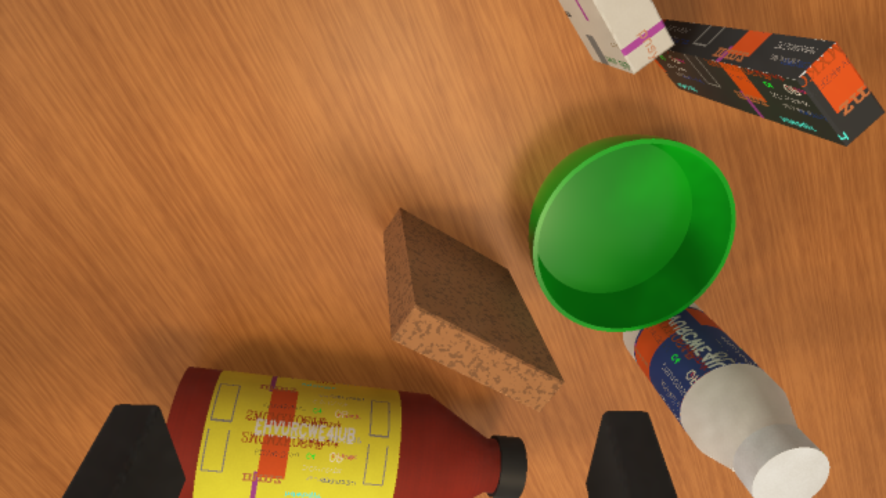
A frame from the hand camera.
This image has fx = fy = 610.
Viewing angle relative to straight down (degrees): 25°
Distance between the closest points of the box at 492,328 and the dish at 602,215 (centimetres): 0.9 cm
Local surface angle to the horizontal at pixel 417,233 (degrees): 90°
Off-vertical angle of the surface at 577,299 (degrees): 14°
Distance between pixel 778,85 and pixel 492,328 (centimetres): 11.8 cm
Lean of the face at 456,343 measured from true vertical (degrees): 90°
